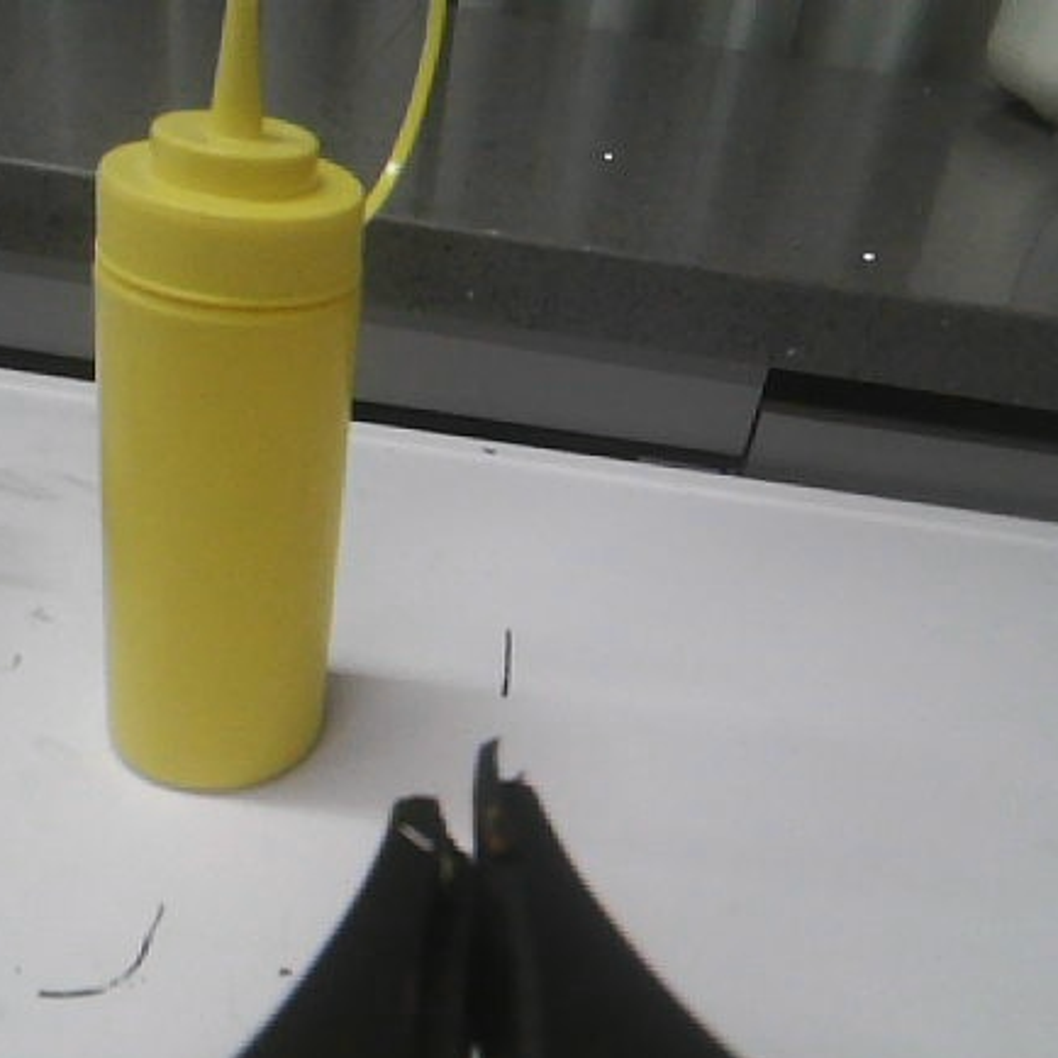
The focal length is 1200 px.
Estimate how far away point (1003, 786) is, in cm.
38.4
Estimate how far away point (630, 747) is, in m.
0.377
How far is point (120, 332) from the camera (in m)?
0.269
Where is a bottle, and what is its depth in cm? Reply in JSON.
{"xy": [227, 230], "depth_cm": 25.4}
